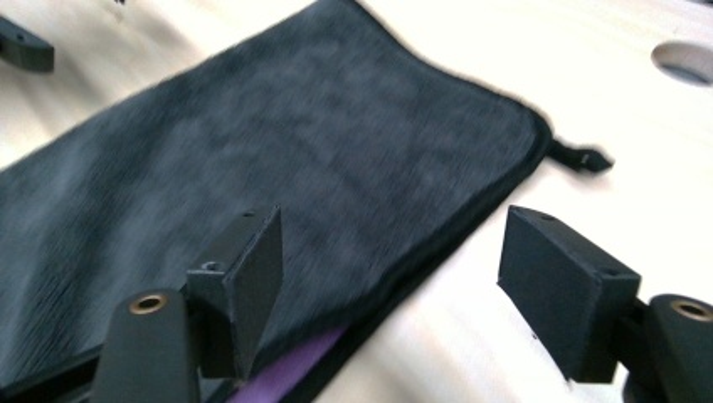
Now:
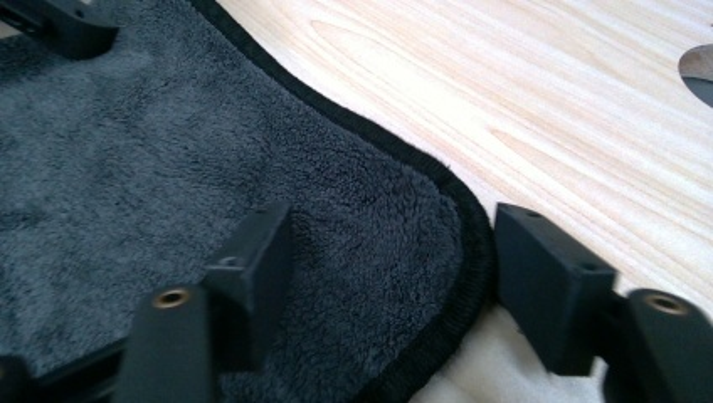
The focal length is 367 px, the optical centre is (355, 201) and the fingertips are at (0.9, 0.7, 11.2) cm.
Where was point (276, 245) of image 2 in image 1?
[454, 102]
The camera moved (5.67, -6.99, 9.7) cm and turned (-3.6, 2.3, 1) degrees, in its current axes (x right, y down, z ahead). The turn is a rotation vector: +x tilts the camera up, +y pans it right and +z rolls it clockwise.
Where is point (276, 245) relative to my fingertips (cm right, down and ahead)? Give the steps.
In image 1: (454, 102)
Lens distortion: small
With the camera's turn undone = (454, 102) rotated by (3.6, -2.3, -1) degrees = (438, 76)
Shift in y = 76 - 245 = -169 px
Pixels from centre = 76 - 201 = -125 px
Depth = (focal length * move down - pixels from centre * move ahead) / shift = (367 * (-6.99) - (-125) * 9.7) / (-169) = (-2565.33 - (-1212.5)) / (-169) = -1352.83 / (-169) = 8.0 cm
Right of the camera = (x - centre x) * depth / focal length = (276 - 355) * 8.0 / 367 = -1.7 cm
Down from the camera = (y - centre y) * depth / focal length = (245 - 201) * 8.0 / 367 = 1.0 cm
From the fingertips = (right, down, depth) - fingertips = (-1.7, 1.0, 8.0) - (0.9, 0.7, 11.2) = (-2.6, 0.3, -3.2) cm
Between the fingers? maybe
